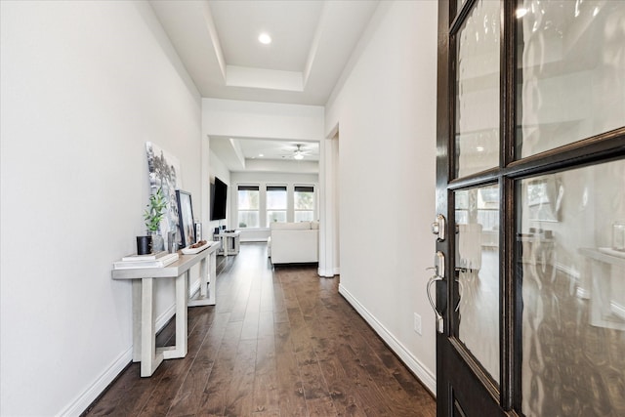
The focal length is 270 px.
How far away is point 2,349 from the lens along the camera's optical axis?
3.40 ft

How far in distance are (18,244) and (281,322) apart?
6.60 feet

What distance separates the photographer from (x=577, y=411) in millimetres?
462

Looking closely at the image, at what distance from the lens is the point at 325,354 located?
2053mm

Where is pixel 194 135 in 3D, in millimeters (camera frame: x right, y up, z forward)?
(-1606, 999, 3725)

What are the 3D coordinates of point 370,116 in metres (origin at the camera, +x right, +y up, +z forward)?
(0.55, 0.87, 2.60)

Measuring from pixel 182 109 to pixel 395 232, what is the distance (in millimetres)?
2773

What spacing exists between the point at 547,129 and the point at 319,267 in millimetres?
4207

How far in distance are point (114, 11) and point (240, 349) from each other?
8.40 feet

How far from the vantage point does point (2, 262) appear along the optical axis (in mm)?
1039

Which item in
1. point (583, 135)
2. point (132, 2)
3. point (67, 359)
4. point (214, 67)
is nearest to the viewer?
point (583, 135)

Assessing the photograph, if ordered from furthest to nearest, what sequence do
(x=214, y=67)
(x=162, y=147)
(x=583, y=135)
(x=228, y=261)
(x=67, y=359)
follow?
1. (x=228, y=261)
2. (x=214, y=67)
3. (x=162, y=147)
4. (x=67, y=359)
5. (x=583, y=135)

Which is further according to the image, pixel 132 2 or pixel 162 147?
pixel 162 147

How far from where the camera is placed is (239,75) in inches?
148

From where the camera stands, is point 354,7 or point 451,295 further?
point 354,7

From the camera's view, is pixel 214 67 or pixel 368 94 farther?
pixel 214 67

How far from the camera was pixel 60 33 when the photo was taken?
135 centimetres

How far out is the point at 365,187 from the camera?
2.72 m

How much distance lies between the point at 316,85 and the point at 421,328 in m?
3.25

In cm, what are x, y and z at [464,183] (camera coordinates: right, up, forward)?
(43, 7, 78)

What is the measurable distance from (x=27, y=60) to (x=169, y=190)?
1.54m

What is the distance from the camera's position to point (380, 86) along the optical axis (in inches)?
93.3

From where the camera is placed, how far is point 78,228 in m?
1.46
